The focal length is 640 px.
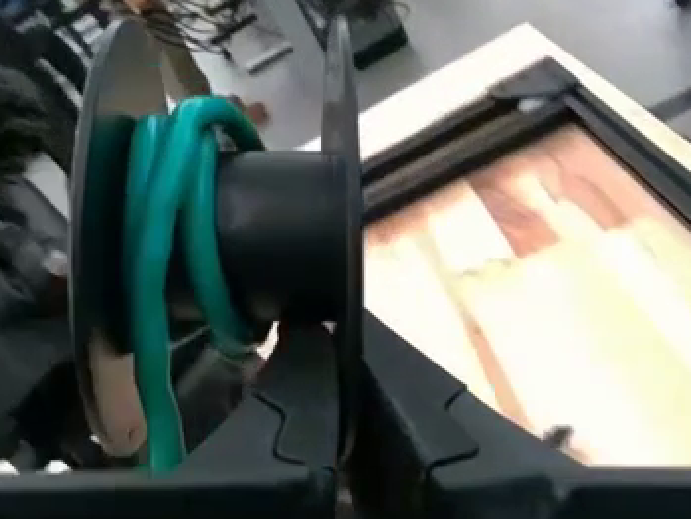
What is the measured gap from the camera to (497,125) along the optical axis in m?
0.576

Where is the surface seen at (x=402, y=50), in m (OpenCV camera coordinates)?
(0.227, -0.854, 2.622)

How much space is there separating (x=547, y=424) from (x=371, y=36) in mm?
2432

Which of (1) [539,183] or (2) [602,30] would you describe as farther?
(2) [602,30]

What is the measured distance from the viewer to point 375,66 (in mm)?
2644

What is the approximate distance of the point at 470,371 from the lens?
430 mm

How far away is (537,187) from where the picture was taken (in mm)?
521

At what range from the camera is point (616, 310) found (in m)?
0.415

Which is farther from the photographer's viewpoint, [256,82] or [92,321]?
[256,82]

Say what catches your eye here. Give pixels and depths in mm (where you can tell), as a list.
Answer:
- teal-green cord [171, 222]
- black spool [278, 205]: 104 mm

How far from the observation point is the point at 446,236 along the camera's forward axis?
528 millimetres

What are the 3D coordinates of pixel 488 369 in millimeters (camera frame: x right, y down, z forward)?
(89, 69, 426)

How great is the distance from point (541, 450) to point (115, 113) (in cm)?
7.7

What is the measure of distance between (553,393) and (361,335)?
1.106 ft

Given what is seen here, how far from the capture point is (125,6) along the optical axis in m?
1.939

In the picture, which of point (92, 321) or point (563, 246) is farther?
point (563, 246)

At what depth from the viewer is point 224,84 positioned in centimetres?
314.6

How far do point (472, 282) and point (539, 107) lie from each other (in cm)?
18.0
